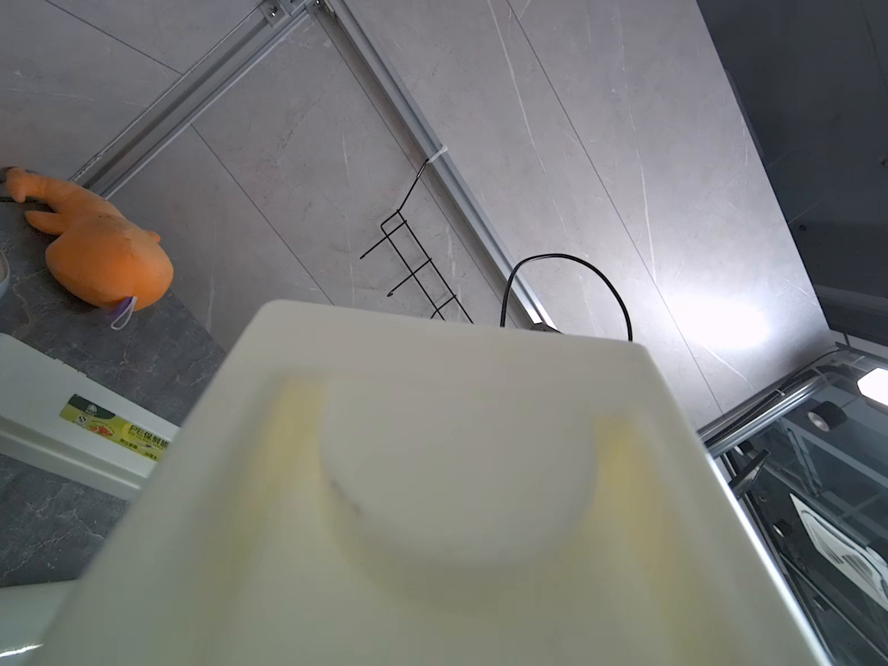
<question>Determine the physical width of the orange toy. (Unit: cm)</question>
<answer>10.9 centimeters</answer>
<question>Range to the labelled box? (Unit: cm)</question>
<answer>33.9 centimeters</answer>
